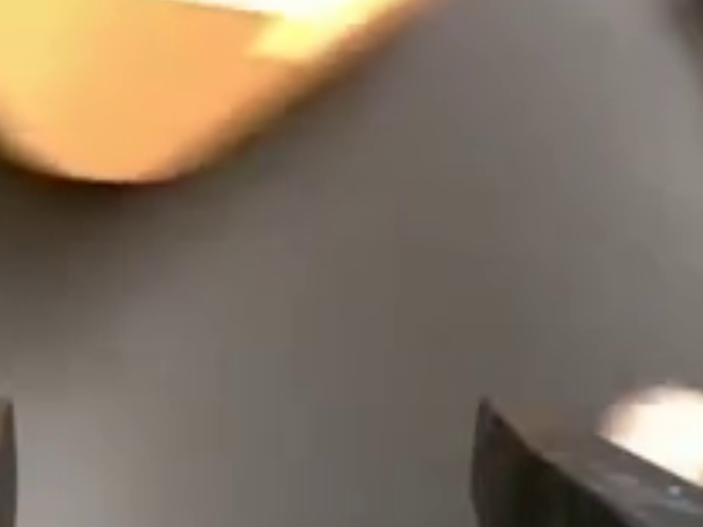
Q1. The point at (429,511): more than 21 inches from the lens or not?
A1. No

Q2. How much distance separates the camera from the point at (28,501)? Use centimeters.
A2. Estimated at 32.4 centimeters.

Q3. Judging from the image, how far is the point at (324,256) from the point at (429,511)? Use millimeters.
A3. Just about 102 millimeters.

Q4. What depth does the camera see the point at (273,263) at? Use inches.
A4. Roughly 16.3 inches from the viewpoint.

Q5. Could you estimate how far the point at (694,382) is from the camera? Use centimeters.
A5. About 48.2 centimeters.

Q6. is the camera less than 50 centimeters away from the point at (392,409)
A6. Yes

